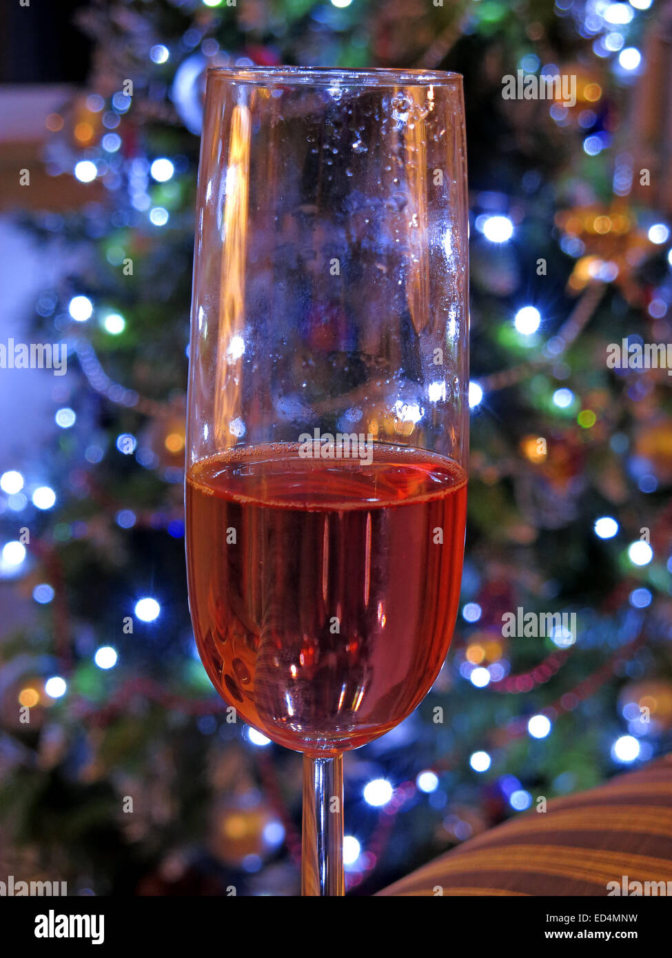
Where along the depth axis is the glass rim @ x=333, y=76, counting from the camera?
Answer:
Looks like 11.0 in.
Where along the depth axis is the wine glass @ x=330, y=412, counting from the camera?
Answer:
Looks like 11.8 in.
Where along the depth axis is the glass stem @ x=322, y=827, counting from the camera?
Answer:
Looks like 11.6 in.
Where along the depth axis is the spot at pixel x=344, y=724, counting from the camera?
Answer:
Looks like 11.6 in.
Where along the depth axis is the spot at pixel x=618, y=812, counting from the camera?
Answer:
Looks like 11.7 in.
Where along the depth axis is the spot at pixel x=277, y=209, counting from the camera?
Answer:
Looks like 11.2 in.
